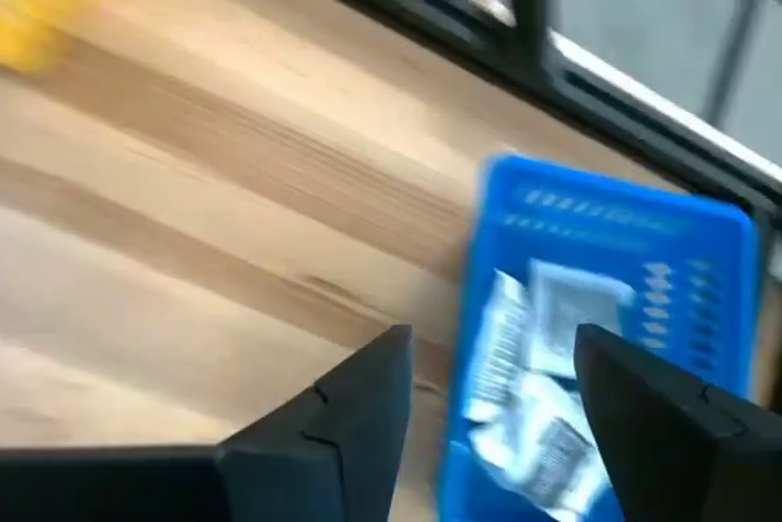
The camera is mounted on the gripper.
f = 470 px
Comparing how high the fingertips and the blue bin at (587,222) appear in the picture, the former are lower.
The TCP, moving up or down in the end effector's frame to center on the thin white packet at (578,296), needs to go 36 mm down.
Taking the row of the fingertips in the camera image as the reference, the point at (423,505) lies below it.
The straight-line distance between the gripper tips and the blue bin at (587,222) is 107 mm.
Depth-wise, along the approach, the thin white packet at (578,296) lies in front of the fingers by 104 mm.
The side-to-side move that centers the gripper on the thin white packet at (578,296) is 46 mm right.
